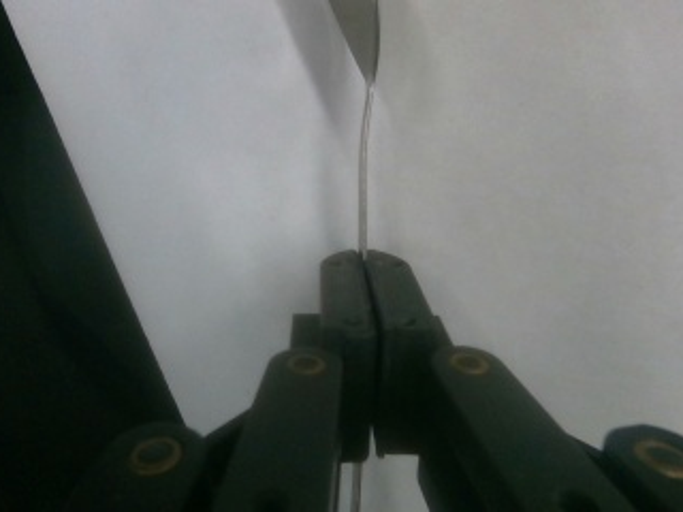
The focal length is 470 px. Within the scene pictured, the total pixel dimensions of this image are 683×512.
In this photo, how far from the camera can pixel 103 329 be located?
0.110m

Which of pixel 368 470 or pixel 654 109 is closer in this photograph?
pixel 368 470

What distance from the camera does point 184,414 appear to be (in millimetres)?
111

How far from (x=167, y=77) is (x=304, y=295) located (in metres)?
0.063

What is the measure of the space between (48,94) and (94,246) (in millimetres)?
38

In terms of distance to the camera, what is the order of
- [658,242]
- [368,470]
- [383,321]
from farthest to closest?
[658,242] → [368,470] → [383,321]

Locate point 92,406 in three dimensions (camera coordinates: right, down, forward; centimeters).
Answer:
(-6.1, 3.7, 11.1)

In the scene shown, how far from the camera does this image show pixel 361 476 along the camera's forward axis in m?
0.101

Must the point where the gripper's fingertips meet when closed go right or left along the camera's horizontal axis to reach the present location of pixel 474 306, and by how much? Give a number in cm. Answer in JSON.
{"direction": "right", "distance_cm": 3.0}

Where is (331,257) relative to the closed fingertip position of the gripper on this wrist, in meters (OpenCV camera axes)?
(-0.006, -0.006, 0.002)

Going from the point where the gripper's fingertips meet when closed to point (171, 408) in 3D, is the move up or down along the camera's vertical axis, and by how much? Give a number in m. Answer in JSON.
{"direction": "down", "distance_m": 0.031}

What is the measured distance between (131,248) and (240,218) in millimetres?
27

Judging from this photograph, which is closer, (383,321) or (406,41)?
(383,321)

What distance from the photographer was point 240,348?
0.371 ft

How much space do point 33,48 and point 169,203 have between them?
0.049 metres

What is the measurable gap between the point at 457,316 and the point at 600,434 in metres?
0.049

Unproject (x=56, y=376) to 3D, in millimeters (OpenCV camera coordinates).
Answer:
(-71, 30, 112)

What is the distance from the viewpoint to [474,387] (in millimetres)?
66

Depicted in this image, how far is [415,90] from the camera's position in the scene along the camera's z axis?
0.119 meters

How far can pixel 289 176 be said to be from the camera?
115 mm

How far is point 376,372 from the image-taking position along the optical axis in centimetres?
7.8

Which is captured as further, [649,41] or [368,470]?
[649,41]

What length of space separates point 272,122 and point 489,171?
57mm

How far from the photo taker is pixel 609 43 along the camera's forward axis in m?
0.125

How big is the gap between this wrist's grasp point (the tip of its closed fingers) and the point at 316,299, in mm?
11

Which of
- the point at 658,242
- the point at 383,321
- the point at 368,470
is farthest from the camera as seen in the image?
the point at 658,242

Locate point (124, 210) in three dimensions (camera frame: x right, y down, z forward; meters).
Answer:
(-0.053, -0.011, 0.110)
